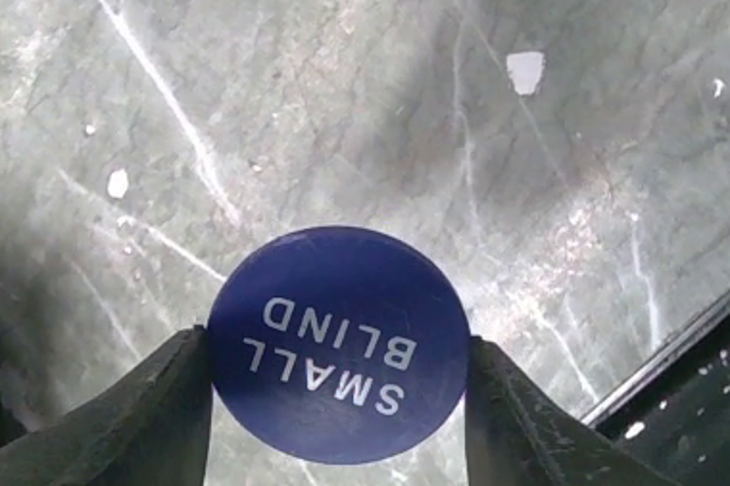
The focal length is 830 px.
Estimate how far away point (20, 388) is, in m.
0.248
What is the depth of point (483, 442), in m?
0.116
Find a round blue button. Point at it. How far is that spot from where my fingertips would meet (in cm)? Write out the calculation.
Where the fingertips would meet: at (344, 354), depth ~ 14.9 cm
Round blue button: at (337, 327), depth ~ 13.9 cm
Ahead = object depth - fingertip depth = 13.9 - 14.9 = -1.0 cm
Right of the fingertips ~ -0.1 cm
Down from the fingertips ~ -0.6 cm
Distance = sqrt(ahead**2 + right**2 + down**2) = sqrt((-1.0)**2 + (-0.1)**2 + (-0.6)**2) = 1.2 cm
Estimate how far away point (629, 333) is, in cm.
20.9
